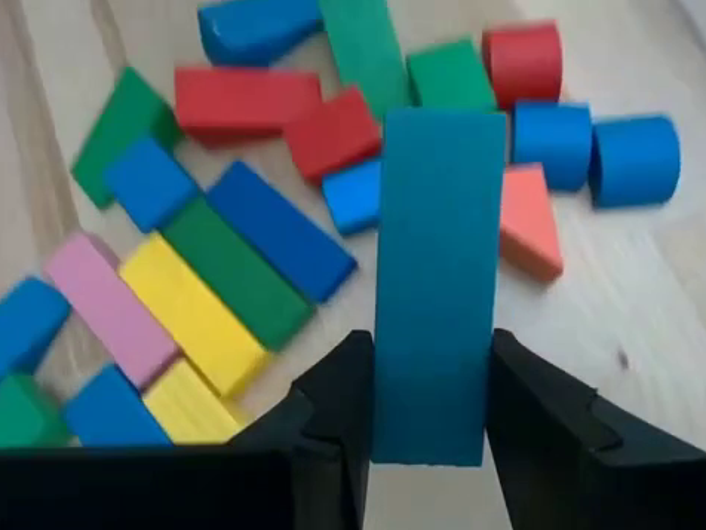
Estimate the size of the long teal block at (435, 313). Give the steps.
True span ≈ 7.3 cm
Edges: (428, 464), (446, 107)
Span in pixels = √((446 − 428)² + (464 − 107)²) = 357 px
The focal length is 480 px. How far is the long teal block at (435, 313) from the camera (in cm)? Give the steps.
Distance = focal length × true span ÷ span in pixels = 480 × 7.3 ÷ 357 = 9.8 cm
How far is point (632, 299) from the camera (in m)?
0.194
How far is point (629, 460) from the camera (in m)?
0.053
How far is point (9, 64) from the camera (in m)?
0.260
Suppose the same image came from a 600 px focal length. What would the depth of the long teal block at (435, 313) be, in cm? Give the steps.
Distance = focal length × true span ÷ span in pixels = 600 × 7.3 ÷ 357 = 12.3 cm
